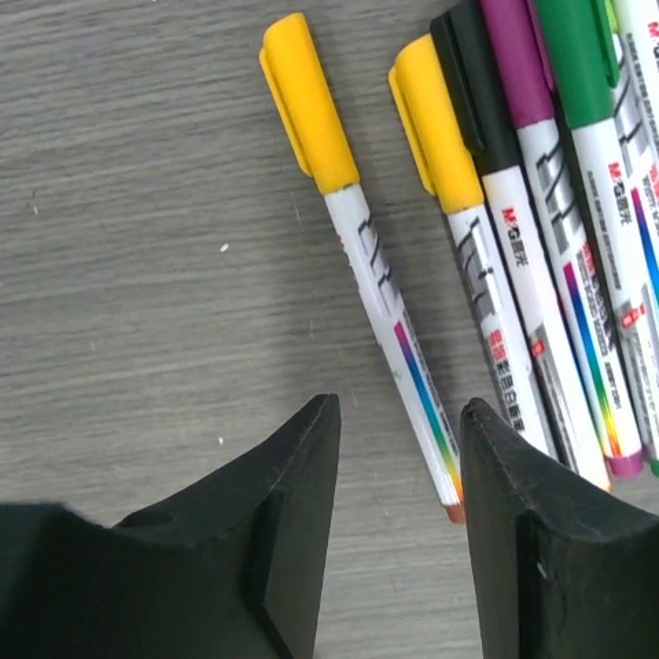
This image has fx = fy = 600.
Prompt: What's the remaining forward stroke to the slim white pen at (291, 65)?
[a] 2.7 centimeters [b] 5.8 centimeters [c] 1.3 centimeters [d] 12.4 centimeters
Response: b

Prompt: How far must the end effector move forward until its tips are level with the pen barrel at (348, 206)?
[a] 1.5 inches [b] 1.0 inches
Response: a

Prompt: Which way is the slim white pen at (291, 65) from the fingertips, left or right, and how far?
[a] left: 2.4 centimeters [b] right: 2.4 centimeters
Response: a

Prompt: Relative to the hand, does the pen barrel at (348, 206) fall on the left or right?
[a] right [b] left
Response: b

